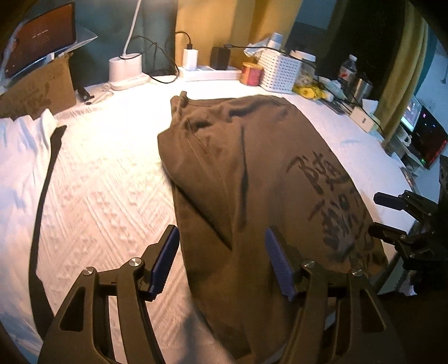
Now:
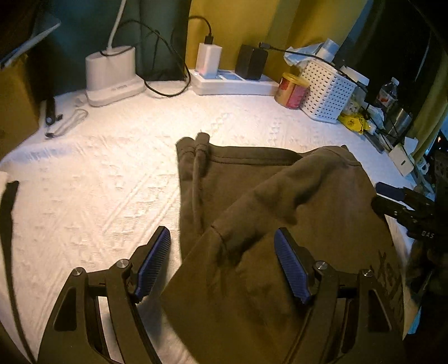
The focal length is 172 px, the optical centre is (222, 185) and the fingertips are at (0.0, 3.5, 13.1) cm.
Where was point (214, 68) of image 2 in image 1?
[194, 64]
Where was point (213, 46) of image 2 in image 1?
[192, 50]
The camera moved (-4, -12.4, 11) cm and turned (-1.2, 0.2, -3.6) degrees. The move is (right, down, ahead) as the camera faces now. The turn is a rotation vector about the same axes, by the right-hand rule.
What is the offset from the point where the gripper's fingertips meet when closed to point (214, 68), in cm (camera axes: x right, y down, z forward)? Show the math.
In image 1: (194, 64)
Lens distortion: too large to triangulate
Depth ≈ 24.0 cm
Right of the camera ≈ -1.4 cm
Down from the camera ≈ -19.4 cm
Offset = (right, down, depth) − fingertips = (-1.4, -19.4, 24.0) − (0.0, 3.5, 13.1) = (-1.4, -22.9, 10.9) cm
Between the fingers? no
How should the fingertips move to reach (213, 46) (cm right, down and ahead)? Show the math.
In image 1: (192, 50)
Lens distortion: too large to triangulate
Depth ≈ 20.9 cm
Right of the camera ≈ -1.5 cm
Down from the camera ≈ -22.1 cm
Offset = (right, down, depth) − fingertips = (-1.5, -22.1, 20.9) − (0.0, 3.5, 13.1) = (-1.5, -25.6, 7.8) cm
Between the fingers? no
